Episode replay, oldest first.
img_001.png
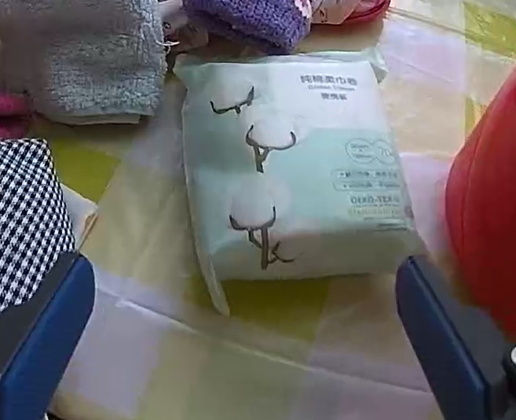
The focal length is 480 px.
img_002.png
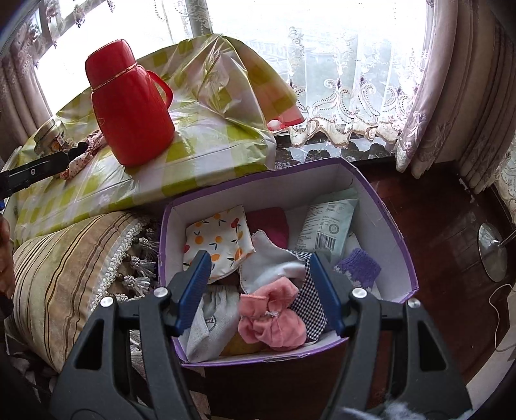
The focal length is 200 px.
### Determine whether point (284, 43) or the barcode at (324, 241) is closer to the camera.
the barcode at (324, 241)

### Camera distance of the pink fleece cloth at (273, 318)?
Approximately 0.18 meters.

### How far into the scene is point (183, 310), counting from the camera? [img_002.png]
Approximately 0.07 meters.

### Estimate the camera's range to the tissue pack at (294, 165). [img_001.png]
The tissue pack at (294, 165) sits about 0.19 meters away.

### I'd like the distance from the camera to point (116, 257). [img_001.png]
0.21 meters from the camera.

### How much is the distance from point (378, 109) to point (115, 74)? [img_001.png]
I'd say 0.13 meters.

